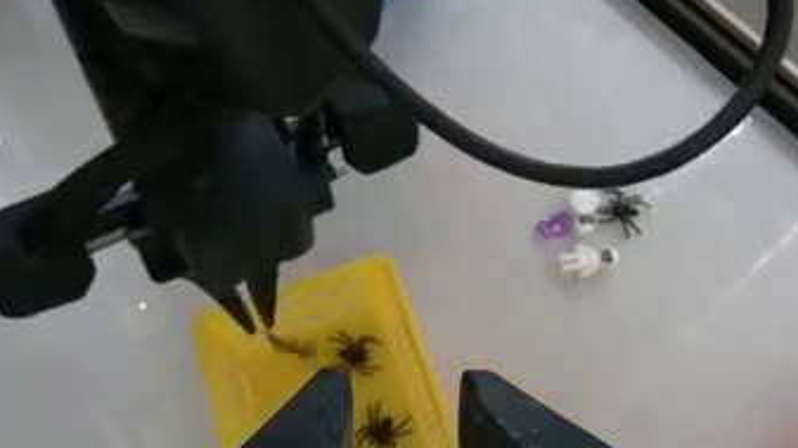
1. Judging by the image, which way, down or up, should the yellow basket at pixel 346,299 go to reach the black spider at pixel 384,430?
down
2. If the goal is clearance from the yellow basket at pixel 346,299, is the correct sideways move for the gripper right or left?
right
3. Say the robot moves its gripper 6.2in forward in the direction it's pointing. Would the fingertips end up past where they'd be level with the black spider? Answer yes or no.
no
